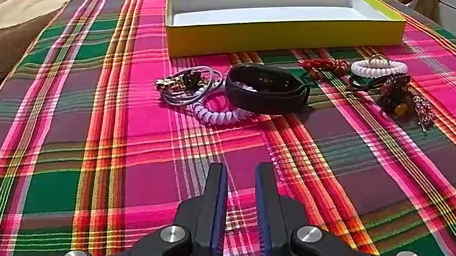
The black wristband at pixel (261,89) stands 24mm high.
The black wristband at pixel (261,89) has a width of 65mm.
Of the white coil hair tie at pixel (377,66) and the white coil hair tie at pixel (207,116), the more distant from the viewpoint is the white coil hair tie at pixel (377,66).
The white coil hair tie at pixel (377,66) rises 20mm from the table.
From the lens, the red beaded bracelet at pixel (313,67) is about 295mm away.
